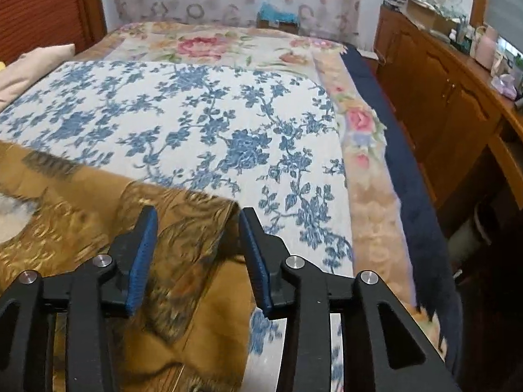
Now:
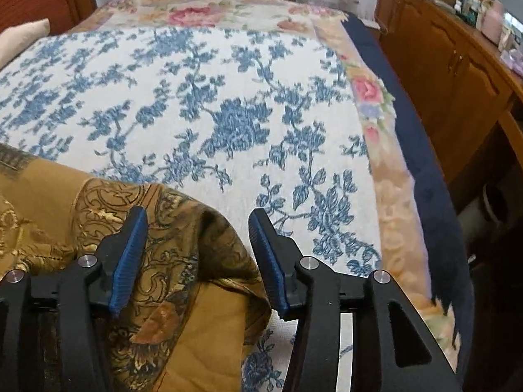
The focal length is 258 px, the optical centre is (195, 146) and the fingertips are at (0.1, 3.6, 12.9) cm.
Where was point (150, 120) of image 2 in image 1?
[177, 143]
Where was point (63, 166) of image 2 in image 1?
[110, 173]
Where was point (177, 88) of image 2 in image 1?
[197, 119]
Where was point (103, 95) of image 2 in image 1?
[135, 120]
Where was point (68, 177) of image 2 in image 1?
[115, 180]
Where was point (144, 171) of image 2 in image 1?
[175, 181]
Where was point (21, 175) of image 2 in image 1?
[72, 179]
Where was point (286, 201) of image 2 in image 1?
[280, 204]
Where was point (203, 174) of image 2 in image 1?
[219, 184]
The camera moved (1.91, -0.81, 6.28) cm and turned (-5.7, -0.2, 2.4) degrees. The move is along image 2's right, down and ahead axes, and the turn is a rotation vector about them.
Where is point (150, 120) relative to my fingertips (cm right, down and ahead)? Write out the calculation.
Match in image 1: (177, 143)
Lens distortion: small
Without the rotation = (177, 143) rotated by (5.7, 0.2, -2.4) degrees = (177, 118)
Disparity in x = 177 - 150 = 27 px
Pixels from centre = 177 - 195 = -18 px
Depth = (focal length · move right - pixels from centre · move ahead) / disparity = (258 · 1.91 - (-18) · 6.28) / 27 = (492.78 - (-113.04)) / 27 = 605.82 / 27 = 22.4 cm
Right of the camera = (x - centre x) · depth / focal length = (150 - 195) · 22.4 / 258 = -3.9 cm
Down from the camera = (y - centre y) · depth / focal length = (120 - 146) · 22.4 / 258 = -2.3 cm
Offset = (right, down, depth) - fingertips = (-3.9, -2.3, 22.4) - (0.1, 3.6, 12.9) = (-4.0, -5.9, 9.5) cm
Between the fingers? no
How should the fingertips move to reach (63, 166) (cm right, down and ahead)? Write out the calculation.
Match in image 1: (110, 173)
Lens distortion: too large to triangulate
Estimated depth ≈ 16.0 cm
Right of the camera ≈ -9.1 cm
Down from the camera ≈ 1.4 cm
Offset = (right, down, depth) - fingertips = (-9.1, 1.4, 16.0) - (0.1, 3.6, 12.9) = (-9.2, -2.2, 3.1) cm
Between the fingers? no
